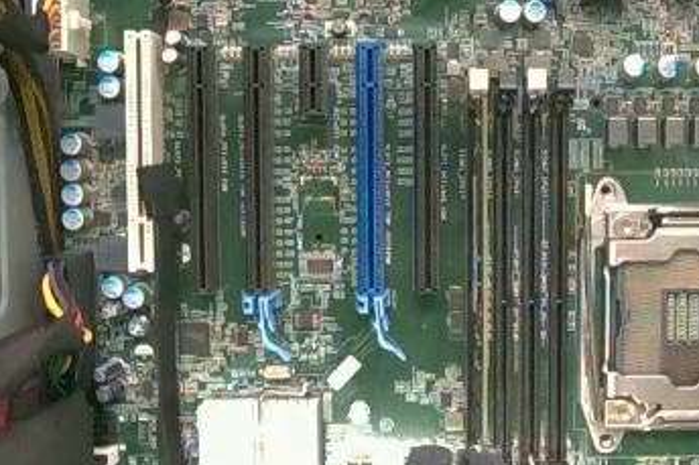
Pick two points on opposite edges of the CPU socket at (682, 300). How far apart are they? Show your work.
Physical size ≈ 8.4 cm
Edge pixels: (682, 206), (682, 429)
Size in pixels = 429 − 206 = 223 px
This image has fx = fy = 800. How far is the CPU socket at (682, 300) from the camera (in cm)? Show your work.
Depth = focal length × physical size ÷ size in pixels = 800 × 8.4 ÷ 223 = 30.1 cm
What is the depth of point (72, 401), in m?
0.269
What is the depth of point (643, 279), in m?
0.298
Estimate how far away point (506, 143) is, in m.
0.296
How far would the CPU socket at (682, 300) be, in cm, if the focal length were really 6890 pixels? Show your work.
Depth = focal length × physical size ÷ size in pixels = 6890 × 8.4 ÷ 223 = 259.5 cm
